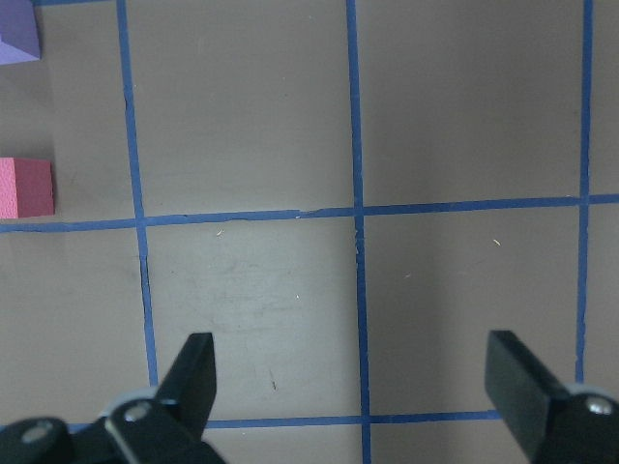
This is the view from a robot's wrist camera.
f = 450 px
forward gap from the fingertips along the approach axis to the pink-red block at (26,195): 30.1 cm
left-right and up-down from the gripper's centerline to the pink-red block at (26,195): 31.4 cm to the left and 1.1 cm up
